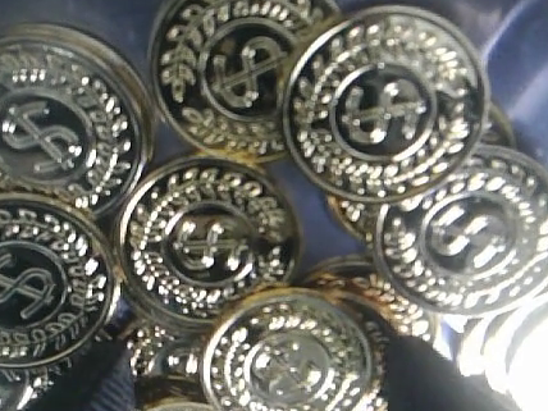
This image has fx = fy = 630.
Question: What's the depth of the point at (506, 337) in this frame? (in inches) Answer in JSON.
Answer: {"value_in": 5}

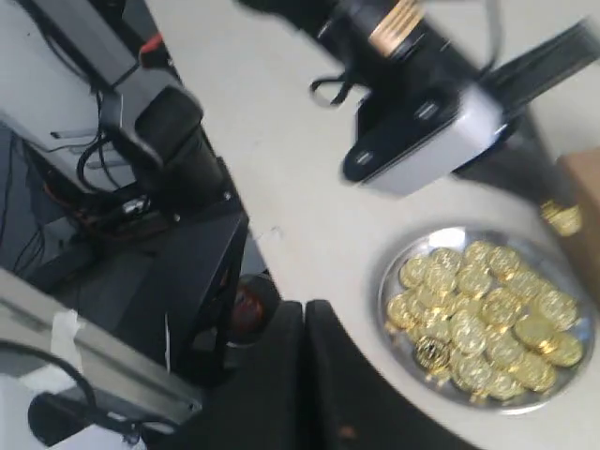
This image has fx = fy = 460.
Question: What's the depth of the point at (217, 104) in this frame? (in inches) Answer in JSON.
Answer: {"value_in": 31}

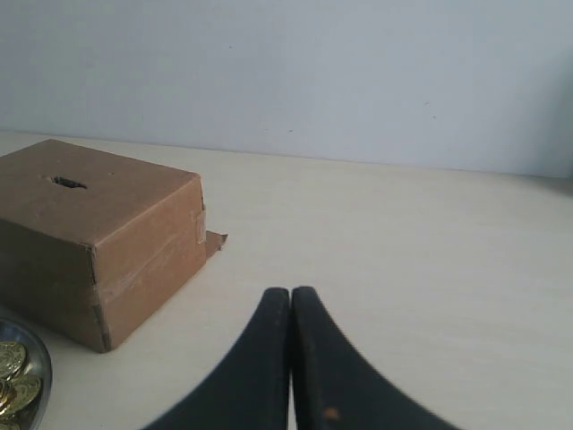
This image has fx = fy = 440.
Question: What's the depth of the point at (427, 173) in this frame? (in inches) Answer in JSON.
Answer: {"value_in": 26}

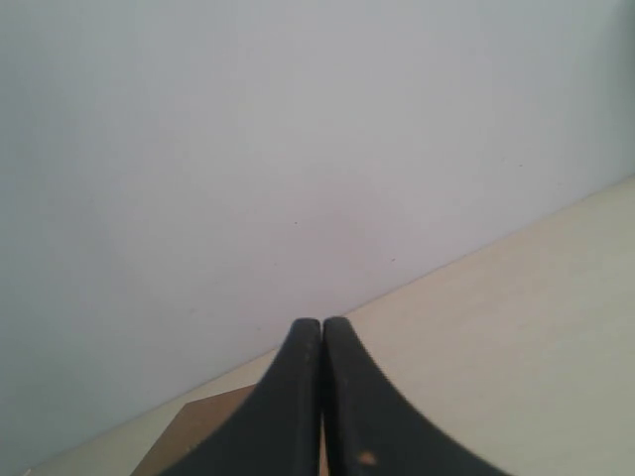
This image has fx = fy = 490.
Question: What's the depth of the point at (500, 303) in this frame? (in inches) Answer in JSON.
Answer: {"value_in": 22}

